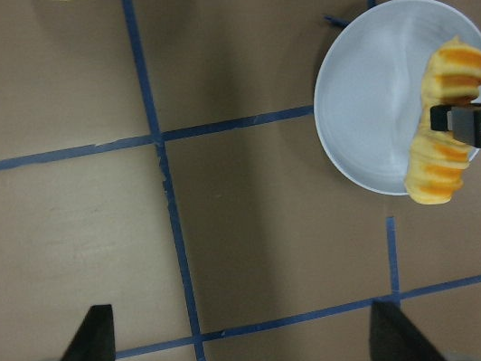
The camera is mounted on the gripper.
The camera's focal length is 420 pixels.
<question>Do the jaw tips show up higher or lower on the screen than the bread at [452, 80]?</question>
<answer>lower</answer>
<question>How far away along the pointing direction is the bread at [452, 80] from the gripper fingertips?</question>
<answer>206mm</answer>
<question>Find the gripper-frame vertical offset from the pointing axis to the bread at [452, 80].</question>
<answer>103mm up</answer>
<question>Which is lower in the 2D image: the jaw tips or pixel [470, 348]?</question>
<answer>pixel [470, 348]</answer>
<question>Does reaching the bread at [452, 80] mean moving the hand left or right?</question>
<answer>right</answer>
